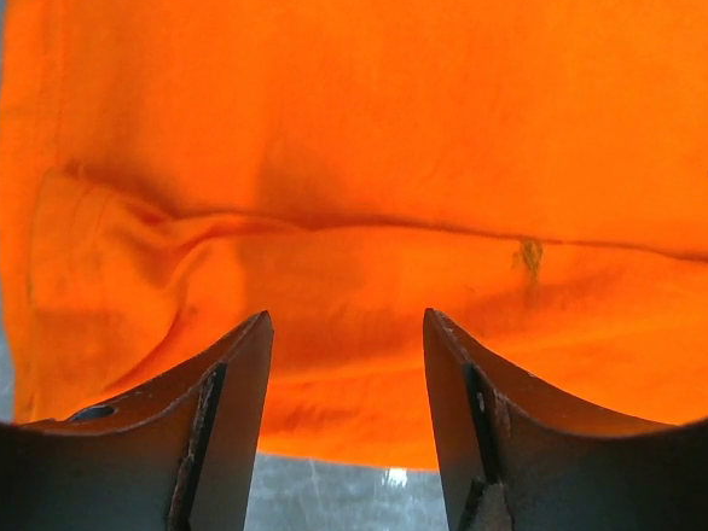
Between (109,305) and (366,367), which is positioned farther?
(366,367)

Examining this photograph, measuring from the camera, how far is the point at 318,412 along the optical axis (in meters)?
0.190

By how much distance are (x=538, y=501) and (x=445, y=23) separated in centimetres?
16.4

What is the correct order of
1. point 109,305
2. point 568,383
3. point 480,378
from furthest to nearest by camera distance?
point 568,383, point 109,305, point 480,378

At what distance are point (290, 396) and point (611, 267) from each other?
0.460 ft

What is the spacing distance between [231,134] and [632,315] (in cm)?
17.7

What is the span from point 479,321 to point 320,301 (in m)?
0.064

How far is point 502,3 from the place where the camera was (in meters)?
0.173

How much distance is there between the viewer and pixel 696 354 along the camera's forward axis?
0.204 metres

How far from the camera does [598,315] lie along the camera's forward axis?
195 millimetres

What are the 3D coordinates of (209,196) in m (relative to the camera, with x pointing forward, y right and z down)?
(0.171, -0.052, -0.025)

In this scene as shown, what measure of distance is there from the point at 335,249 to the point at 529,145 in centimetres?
8.5

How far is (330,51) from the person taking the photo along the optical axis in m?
0.169

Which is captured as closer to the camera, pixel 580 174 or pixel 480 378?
pixel 480 378

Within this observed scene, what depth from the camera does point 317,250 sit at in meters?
0.177

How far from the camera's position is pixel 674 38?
0.182 metres

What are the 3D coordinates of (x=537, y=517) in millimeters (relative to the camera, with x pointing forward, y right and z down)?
(63, 24, 34)

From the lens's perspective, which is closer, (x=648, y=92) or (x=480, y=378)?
(x=480, y=378)

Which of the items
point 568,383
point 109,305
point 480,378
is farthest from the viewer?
point 568,383

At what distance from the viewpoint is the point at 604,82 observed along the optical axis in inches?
7.16

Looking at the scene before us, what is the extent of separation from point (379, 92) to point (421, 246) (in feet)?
0.195

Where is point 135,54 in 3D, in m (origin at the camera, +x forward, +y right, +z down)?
(0.162, -0.075, -0.073)

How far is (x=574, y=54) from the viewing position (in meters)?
0.179
